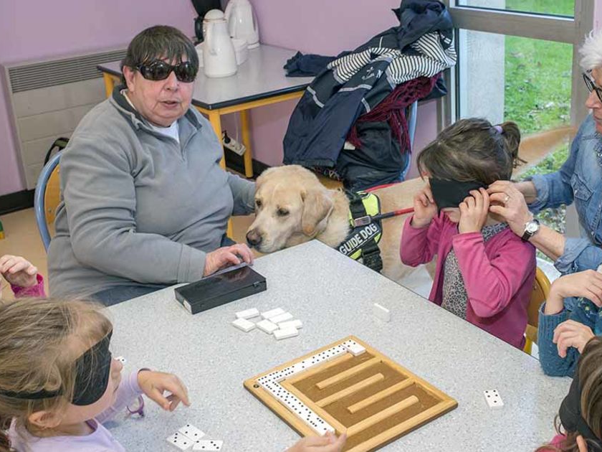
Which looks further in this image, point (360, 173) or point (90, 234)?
point (360, 173)

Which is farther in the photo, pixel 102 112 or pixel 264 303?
pixel 102 112

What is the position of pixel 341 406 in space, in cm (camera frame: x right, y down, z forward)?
(7, 32, 137)

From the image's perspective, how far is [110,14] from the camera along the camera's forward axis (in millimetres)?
4849

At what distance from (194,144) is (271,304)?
70 cm

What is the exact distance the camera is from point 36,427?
119 centimetres

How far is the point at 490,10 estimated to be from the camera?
3.45m

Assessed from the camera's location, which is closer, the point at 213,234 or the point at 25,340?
the point at 25,340

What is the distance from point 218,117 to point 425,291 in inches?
46.6

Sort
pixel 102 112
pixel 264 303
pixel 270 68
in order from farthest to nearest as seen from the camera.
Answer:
pixel 270 68
pixel 102 112
pixel 264 303

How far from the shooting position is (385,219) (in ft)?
9.10

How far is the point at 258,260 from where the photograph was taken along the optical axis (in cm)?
205

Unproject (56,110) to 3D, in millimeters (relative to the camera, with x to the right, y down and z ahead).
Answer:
(-1481, -697, 4750)

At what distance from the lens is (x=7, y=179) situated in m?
4.76

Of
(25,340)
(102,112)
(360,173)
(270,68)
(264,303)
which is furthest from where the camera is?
(270,68)

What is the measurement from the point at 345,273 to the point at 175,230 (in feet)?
1.86

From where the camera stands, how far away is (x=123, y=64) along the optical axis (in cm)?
222

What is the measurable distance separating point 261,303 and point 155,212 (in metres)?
0.53

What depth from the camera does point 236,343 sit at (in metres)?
1.64

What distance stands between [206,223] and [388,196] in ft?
2.69

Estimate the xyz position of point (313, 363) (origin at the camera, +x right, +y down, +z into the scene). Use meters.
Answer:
(0.02, 0.27, 1.51)

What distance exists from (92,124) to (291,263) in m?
0.66

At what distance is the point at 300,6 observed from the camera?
439 cm
